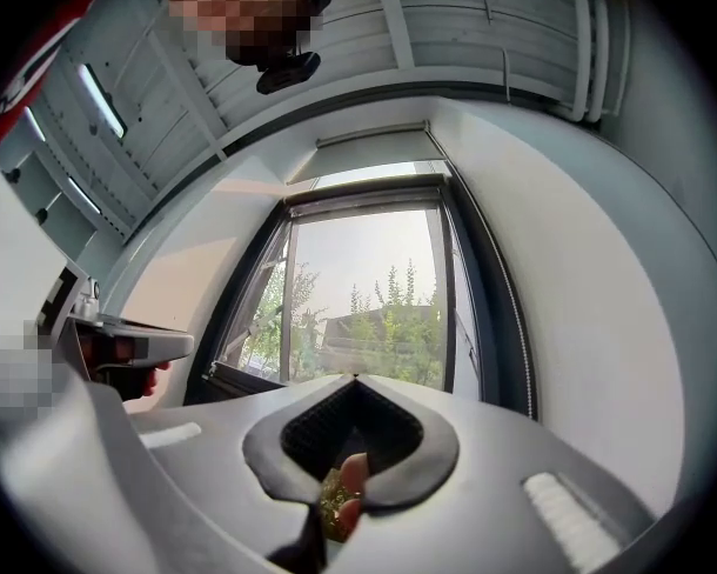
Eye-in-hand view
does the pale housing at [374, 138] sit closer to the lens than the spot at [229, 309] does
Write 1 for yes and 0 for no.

0

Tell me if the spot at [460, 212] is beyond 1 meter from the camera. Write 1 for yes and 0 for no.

0

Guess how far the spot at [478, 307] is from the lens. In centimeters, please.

32.8

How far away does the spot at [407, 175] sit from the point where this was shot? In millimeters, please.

607

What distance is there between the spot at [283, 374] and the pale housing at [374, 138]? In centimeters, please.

138.3

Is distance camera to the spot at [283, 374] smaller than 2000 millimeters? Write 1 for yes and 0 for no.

1

